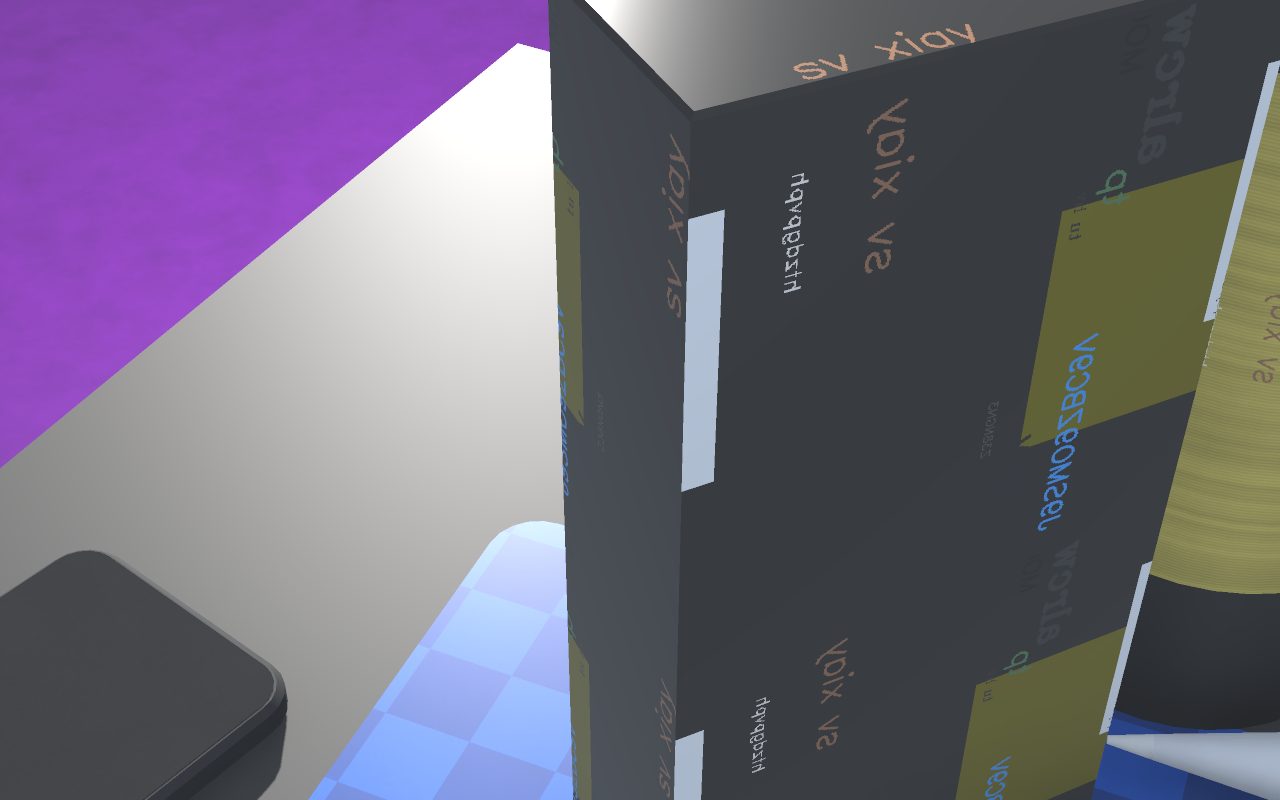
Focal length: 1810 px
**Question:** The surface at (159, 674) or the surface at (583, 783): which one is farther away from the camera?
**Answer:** the surface at (159, 674)

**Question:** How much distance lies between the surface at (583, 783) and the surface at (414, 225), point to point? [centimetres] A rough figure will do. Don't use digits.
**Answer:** twenty-three centimetres

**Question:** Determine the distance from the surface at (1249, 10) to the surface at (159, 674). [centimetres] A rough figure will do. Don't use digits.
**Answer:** twenty-five centimetres

